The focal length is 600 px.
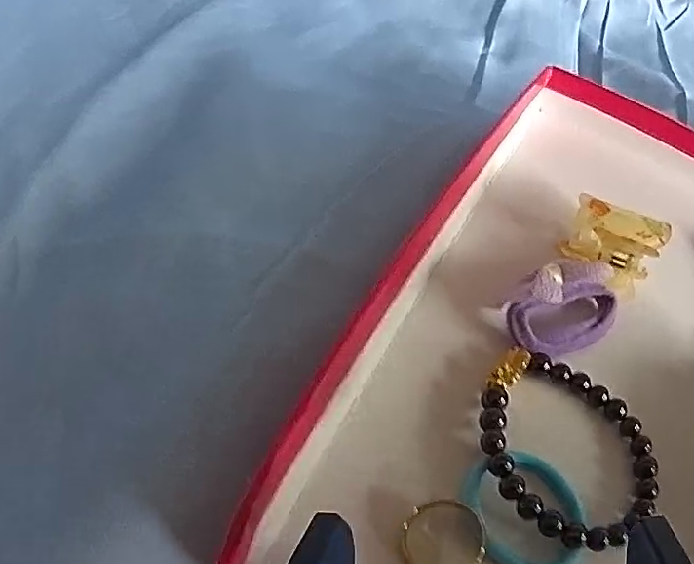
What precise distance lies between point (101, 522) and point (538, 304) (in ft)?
0.508

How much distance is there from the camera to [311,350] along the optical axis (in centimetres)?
19.4

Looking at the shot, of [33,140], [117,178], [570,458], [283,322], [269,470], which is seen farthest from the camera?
[33,140]

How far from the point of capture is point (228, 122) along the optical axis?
30.2 cm

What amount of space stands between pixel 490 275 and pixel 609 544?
0.108 meters

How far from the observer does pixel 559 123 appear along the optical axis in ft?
0.990

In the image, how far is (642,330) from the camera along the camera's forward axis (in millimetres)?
211

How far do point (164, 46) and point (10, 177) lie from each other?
5.24 inches

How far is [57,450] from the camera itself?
175mm

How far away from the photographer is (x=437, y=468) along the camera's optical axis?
0.545ft

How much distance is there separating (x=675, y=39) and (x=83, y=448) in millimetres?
476

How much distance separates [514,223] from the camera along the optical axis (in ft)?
0.795

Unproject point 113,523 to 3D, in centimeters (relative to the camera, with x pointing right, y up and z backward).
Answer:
(-6.7, -6.2, -14.7)

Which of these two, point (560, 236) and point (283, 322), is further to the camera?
point (560, 236)

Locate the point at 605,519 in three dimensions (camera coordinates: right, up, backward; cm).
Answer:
(7.6, -7.0, -15.7)

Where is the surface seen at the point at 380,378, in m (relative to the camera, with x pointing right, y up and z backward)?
(0.010, -0.030, -0.187)

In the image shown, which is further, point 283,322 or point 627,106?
point 627,106

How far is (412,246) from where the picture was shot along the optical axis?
0.626 feet

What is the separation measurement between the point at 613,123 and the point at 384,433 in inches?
8.66

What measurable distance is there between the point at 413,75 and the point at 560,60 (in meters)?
0.117

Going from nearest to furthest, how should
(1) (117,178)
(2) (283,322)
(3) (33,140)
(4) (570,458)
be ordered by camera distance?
(4) (570,458) → (2) (283,322) → (1) (117,178) → (3) (33,140)

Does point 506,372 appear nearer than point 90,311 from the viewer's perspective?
Yes

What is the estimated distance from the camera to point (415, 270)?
7.92 inches
